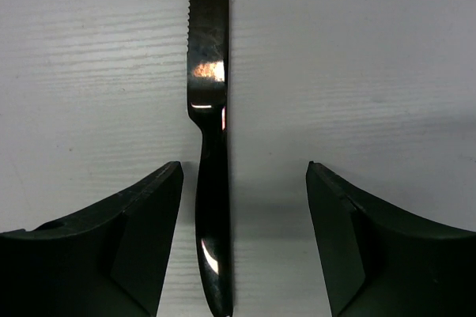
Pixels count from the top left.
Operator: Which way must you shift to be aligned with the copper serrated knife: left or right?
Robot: left
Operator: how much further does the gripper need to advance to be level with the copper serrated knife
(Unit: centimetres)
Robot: 5.4 cm
